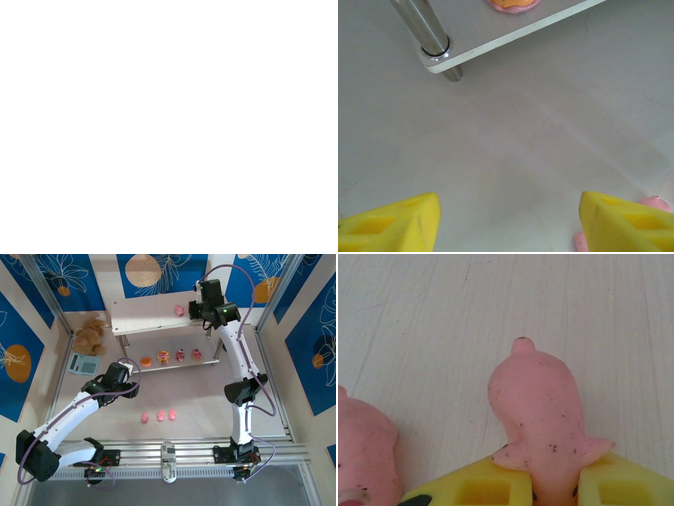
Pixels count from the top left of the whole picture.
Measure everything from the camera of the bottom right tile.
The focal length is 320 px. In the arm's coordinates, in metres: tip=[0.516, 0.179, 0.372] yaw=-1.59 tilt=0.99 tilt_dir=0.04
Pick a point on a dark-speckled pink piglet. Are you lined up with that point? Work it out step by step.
Dark-speckled pink piglet: pixel (535, 404)
Going straight down, the gripper lands at: (555, 461)
Error right in the picture ≈ -0.003 m
Error up in the picture ≈ 0.008 m
Picture right, in the arm's axes = (cos(yaw), sin(yaw)) = (cos(-1.59), sin(-1.59)) = (-0.019, -1.000)
Picture up, in the arm's axes = (-sin(yaw), cos(yaw)) = (1.000, -0.019)
Move = error right × picture right + error up × picture up = -0.003 × (-0.019, -1.000) + 0.008 × (1.000, -0.019) = (0.008, 0.003) m
Goal = tip + move = (0.516, 0.179) + (0.008, 0.003) = (0.524, 0.182) m
Length of the move = √(0.008² + 0.003²) = 0.009 m
Lined up (within 0.02 m)? 0.009 < 0.02, so yes
